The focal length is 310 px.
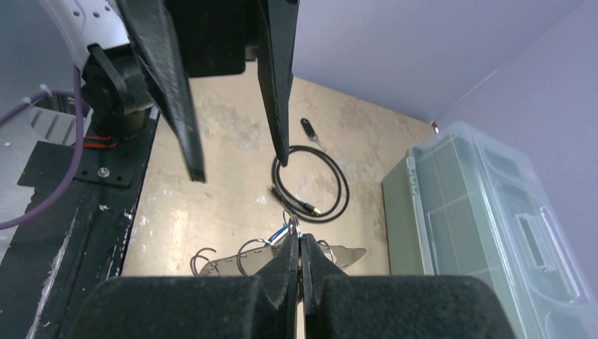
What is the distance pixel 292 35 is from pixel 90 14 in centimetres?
31.5

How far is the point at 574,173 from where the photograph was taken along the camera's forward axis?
0.59 metres

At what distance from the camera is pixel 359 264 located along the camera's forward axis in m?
0.53

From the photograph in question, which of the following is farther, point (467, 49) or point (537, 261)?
point (467, 49)

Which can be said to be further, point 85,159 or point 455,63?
point 455,63

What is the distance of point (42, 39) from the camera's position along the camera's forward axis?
1.529 ft

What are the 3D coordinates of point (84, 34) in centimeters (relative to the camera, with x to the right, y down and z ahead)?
(-24.2, -15.2, 33.3)

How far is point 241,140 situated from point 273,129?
41.2 cm

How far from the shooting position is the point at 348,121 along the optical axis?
2.381 ft

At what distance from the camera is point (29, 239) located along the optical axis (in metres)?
0.34

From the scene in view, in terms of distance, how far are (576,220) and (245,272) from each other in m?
0.62

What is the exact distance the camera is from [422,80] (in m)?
0.80

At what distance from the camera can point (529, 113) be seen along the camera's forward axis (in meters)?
0.69

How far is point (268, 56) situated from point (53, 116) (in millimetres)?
426

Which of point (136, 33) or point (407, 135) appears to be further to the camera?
point (407, 135)

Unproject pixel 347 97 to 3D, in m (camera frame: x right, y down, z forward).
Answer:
(0.108, -0.191, 0.775)

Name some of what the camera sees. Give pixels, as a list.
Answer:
- small split ring (293, 224)

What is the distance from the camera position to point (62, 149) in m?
0.40
